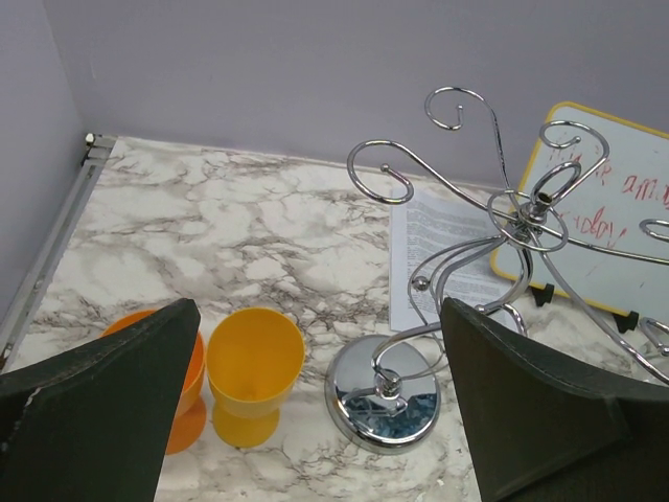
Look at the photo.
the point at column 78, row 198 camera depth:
60.8 centimeters
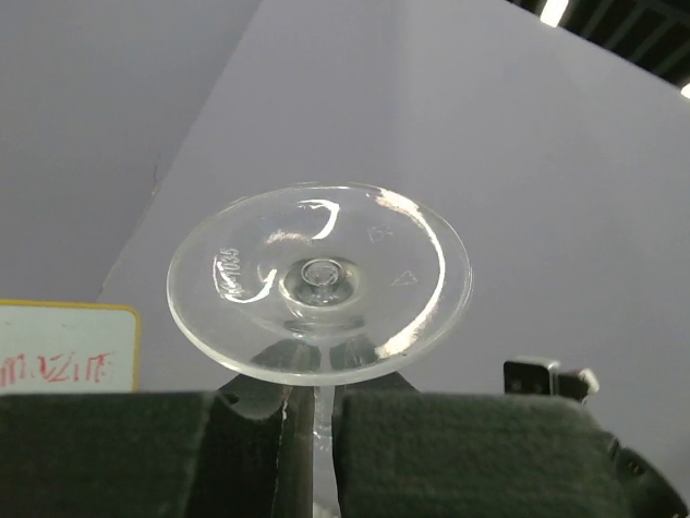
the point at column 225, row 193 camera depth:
77.9 centimeters
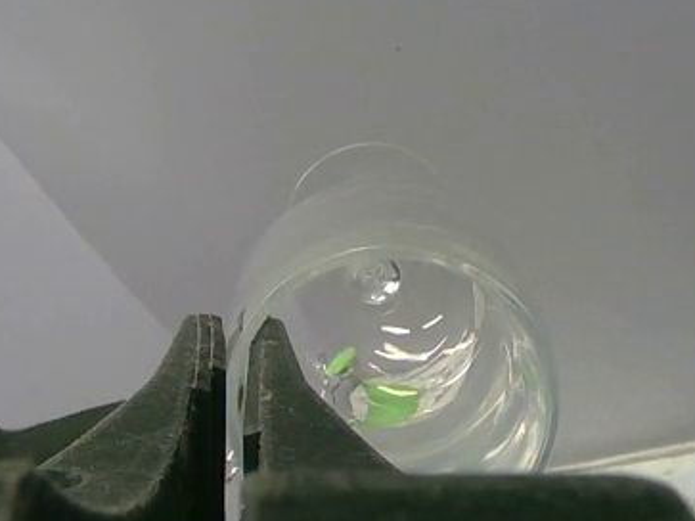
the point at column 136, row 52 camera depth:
80.2 centimeters
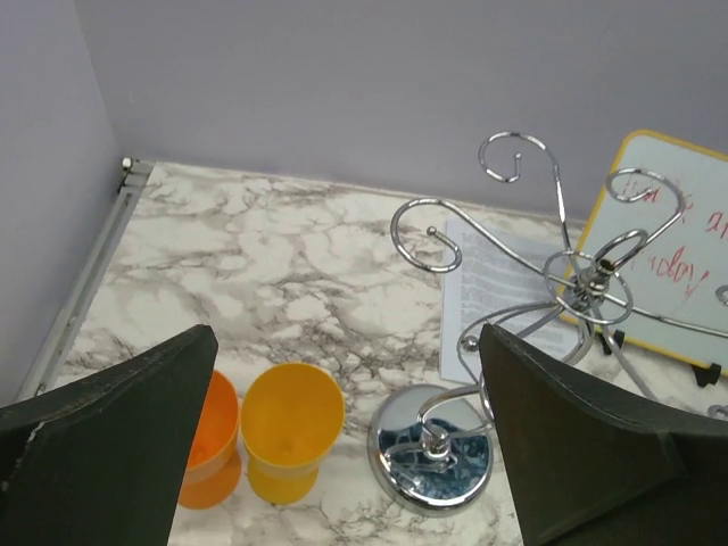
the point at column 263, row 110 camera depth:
66.3 centimeters
